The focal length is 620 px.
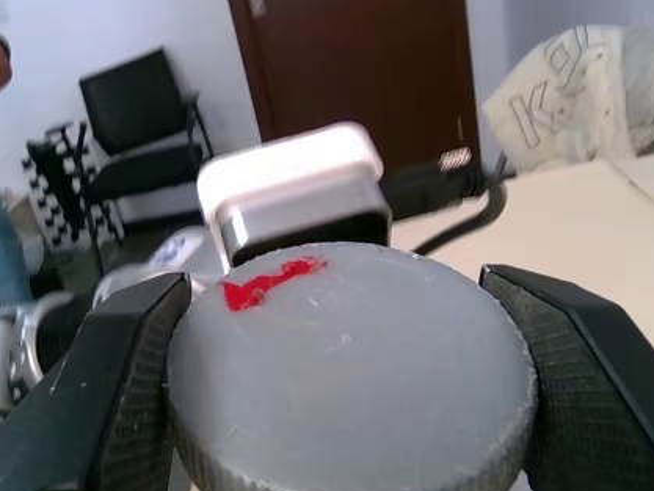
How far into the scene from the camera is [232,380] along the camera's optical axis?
0.263 feet

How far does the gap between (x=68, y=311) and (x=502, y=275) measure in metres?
0.264

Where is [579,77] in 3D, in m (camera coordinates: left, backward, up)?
(-0.488, -1.221, 0.326)

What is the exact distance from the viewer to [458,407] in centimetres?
7.7

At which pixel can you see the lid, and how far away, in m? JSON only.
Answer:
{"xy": [350, 391], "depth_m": 0.079}

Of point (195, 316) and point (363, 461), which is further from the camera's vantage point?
point (195, 316)

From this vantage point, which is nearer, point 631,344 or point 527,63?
point 631,344

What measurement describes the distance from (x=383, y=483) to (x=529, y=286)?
3.8 cm

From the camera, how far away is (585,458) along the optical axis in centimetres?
7.2

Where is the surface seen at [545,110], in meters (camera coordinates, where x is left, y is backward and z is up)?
(-0.456, -1.320, 0.283)

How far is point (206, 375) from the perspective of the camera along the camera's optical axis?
0.266 feet

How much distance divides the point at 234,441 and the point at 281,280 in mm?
33

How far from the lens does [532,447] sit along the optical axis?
8.5 centimetres

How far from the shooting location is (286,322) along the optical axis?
0.090 m

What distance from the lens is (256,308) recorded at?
3.67 inches

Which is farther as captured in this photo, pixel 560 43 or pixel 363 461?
pixel 560 43

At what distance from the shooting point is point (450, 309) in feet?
0.303
